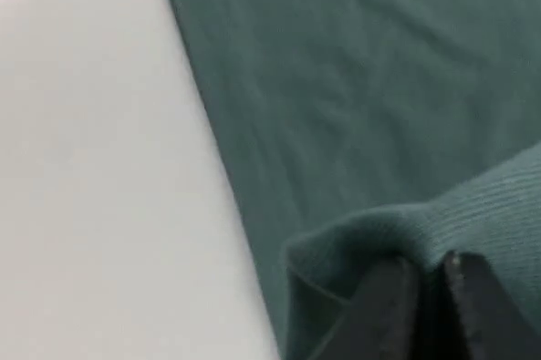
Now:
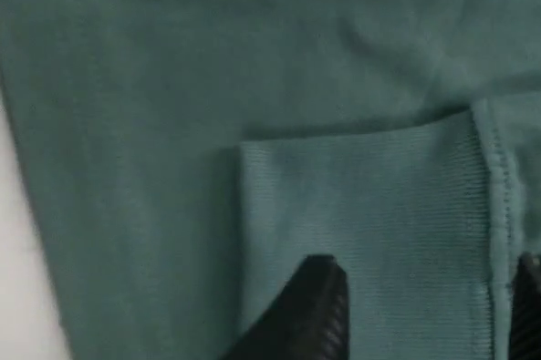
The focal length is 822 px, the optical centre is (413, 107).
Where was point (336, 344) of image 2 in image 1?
on the gripper
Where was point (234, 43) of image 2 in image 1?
out of view
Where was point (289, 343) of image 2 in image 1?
on the gripper
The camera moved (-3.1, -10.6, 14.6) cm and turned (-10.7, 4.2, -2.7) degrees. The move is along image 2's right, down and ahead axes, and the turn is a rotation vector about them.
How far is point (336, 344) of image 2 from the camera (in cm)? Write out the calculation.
Match in image 1: it moves with the camera, so can't triangulate
Depth ≈ 10.2 cm
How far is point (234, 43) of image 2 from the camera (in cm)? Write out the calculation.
Match in image 1: out of view, so can't triangulate
Depth ≈ 20.3 cm
